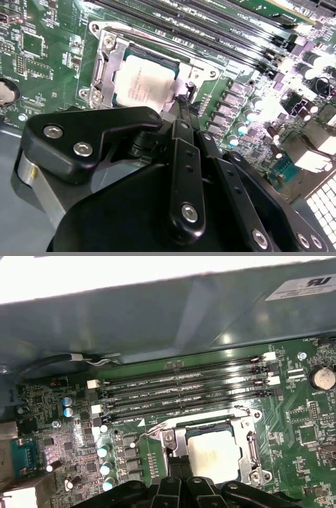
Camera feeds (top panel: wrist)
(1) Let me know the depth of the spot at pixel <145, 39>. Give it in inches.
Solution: approx. 5.9 in
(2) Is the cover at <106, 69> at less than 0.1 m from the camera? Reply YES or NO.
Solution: NO
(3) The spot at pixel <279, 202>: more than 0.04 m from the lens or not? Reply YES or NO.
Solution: YES
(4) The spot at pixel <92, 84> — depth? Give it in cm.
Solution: approx. 16.9 cm
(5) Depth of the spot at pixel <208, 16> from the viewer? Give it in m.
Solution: approx. 0.141 m
